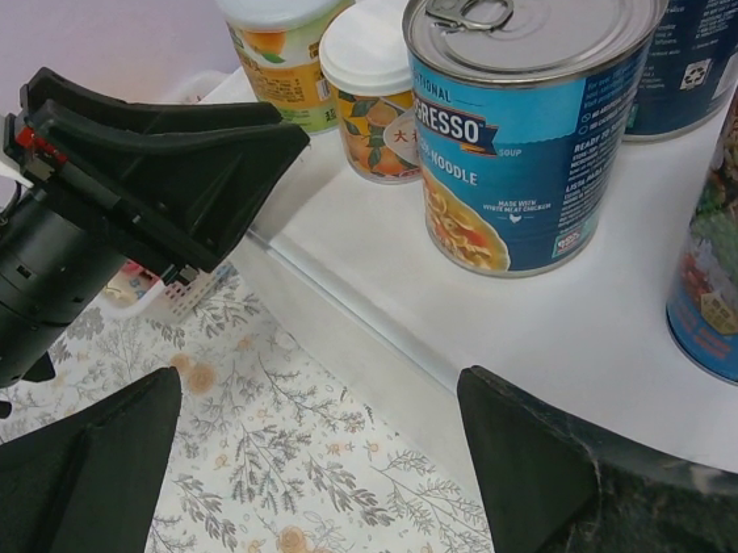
Prompt: Is the small jar at (363, 46) on the gripper's line, within 0.6 in? True or false?
Response: false

Prompt: How deep is the soup can at (525, 75) relative to the fingertips, in the gripper's pointing direction? Use a full sentence.
Response: The fingertips would come level with the soup can at (525, 75) after a forward move of 3.1 in.

Prompt: How far must the jaws travel forward to reach the level of the small jar at (363, 46)? Use a full sentence.
Response: For the fingertips to be even with the small jar at (363, 46), the arm must advance 6.8 in.

Prompt: What depth would a depth sensor at the camera report for the blue can at (704, 292)? Use a full sentence.
Response: As far as I can tell, the blue can at (704, 292) is 7.1 in from the camera.

Prompt: Figure out whether the soup can at (525, 75) lies left or right of the hand. Use a full sentence.
Response: The lateral correction needed for the soup can at (525, 75) is to the right.

Prompt: Is the blue can at (704, 292) leftwards compared to the claw? True or false?
Response: false

